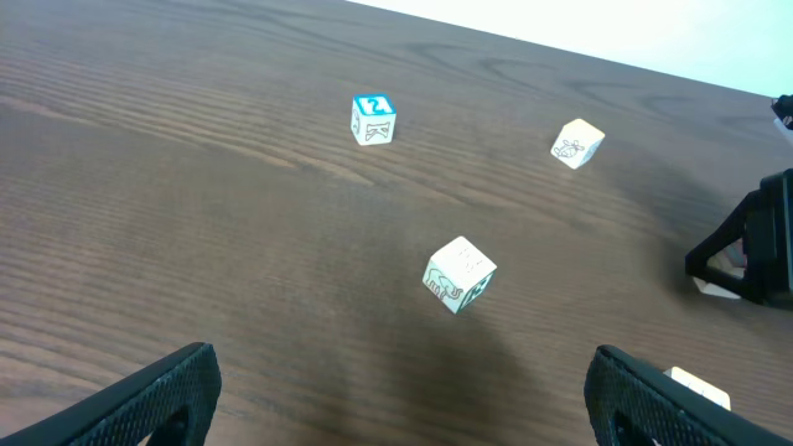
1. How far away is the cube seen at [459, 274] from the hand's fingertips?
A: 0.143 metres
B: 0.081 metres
A
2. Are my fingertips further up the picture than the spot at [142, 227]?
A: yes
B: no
B
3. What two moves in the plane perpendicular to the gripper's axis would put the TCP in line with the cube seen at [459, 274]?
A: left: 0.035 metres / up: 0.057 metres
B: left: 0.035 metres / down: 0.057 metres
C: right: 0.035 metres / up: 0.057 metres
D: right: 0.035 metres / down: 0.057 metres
D
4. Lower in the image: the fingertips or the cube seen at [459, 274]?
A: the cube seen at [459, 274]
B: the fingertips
B
